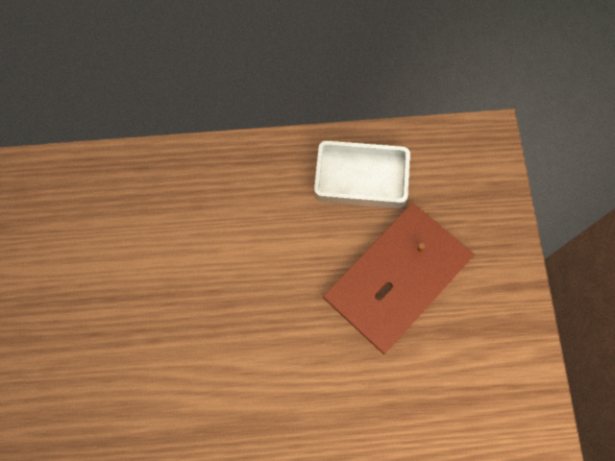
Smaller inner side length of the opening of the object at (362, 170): 61 mm
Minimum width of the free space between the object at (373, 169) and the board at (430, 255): 6 mm
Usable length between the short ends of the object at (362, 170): 99 mm
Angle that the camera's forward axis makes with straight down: 18 degrees
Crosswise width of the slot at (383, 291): 9 mm
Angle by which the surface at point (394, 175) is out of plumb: 90 degrees
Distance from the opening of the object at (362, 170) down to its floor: 17 mm
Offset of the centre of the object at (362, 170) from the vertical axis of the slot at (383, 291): 142 mm
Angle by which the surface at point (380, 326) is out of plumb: 90 degrees
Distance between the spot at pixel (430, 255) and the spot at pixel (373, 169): 125 mm
